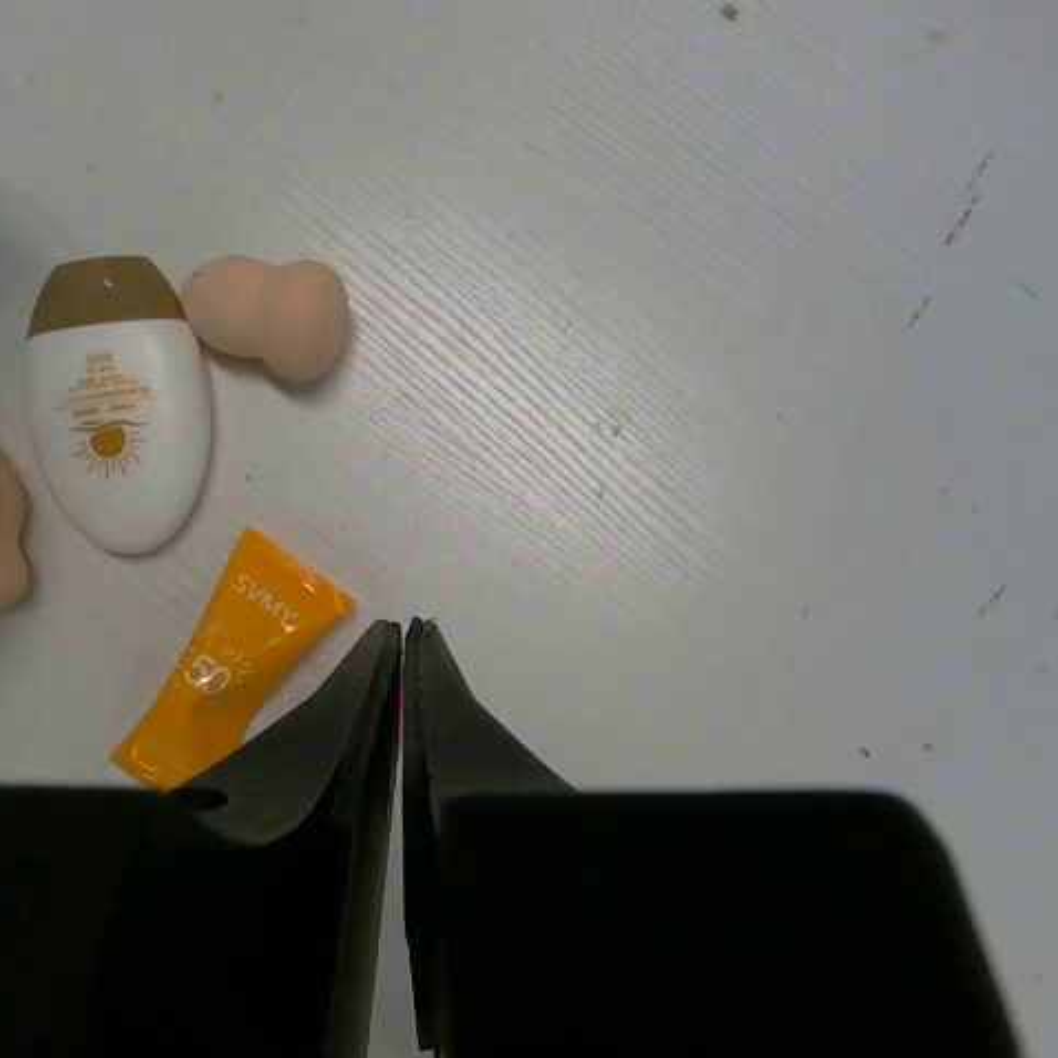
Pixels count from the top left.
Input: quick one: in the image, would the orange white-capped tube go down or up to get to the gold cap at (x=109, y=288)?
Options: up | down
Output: up
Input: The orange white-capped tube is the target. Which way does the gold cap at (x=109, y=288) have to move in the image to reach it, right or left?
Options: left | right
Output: right
